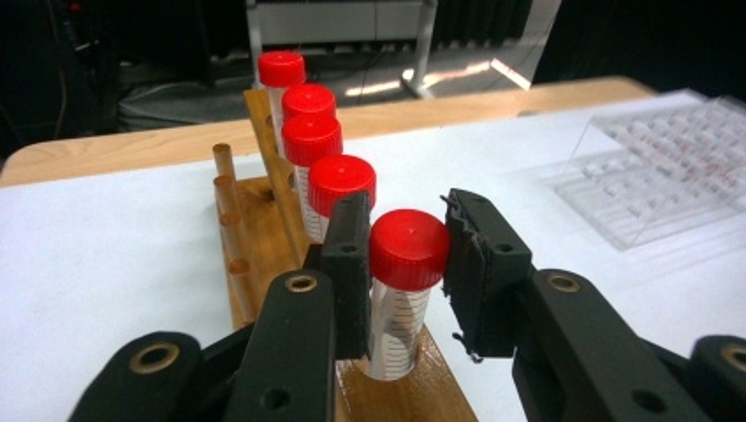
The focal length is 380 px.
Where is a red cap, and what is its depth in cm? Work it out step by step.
Location: (340, 174)
Endpoints: (310, 186), (375, 186)
Apparent span = 375 - 310 = 65 px
Actual span ~ 1.7 cm
Depth = focal length * actual span / apparent span = 380 * 1.7 / 65 = 9.9 cm
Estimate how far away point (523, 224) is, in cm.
30.3
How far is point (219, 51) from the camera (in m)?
1.927
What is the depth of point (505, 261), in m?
0.074
